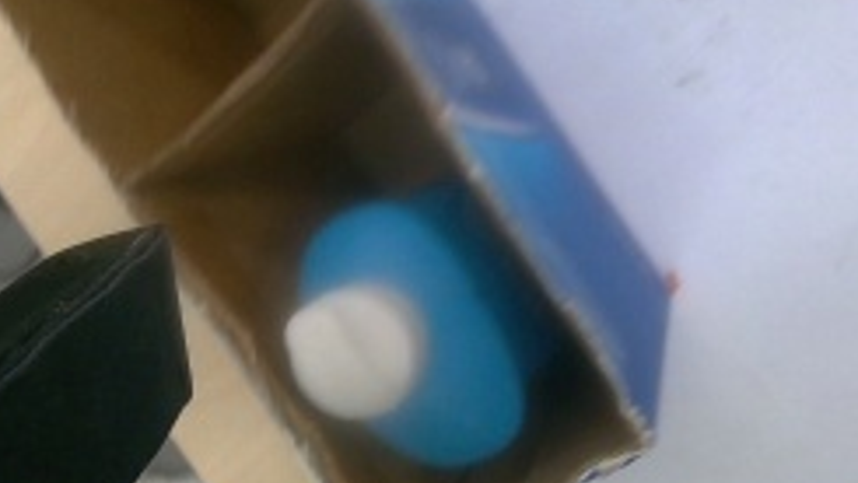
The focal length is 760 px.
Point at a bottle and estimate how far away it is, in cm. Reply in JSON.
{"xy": [421, 334], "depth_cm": 19.4}
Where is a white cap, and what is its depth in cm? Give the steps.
Pixel: (351, 334)
Endpoints: (300, 380), (422, 319)
Size in pixels = sqrt((422 - 300)^2 + (380 - 319)^2) = 136 px
True size: about 3.3 cm
Distance = focal length * true size / size in pixels = 760 * 3.3 / 136 = 18.4 cm
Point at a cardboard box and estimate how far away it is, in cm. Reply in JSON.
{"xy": [285, 78], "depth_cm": 22.5}
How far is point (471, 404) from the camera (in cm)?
21.1
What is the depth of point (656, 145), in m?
0.350
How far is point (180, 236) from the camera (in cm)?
23.7
